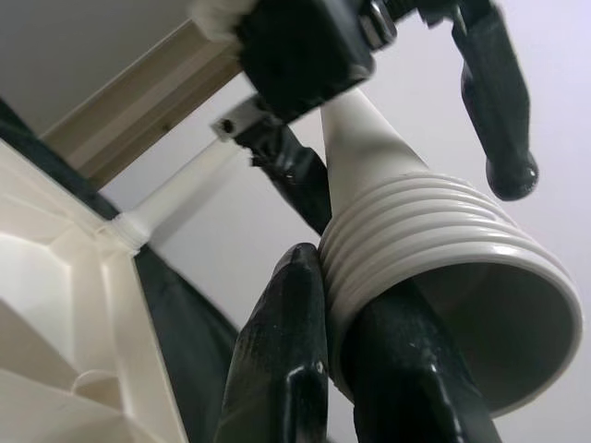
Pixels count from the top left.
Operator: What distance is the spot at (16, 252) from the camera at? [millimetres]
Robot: 313 millimetres
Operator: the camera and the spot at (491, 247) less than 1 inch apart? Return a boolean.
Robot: false
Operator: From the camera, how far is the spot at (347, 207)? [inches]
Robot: 3.2 inches
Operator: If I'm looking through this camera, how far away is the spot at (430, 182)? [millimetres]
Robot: 79 millimetres
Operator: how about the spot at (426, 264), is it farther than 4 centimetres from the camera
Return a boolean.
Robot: true
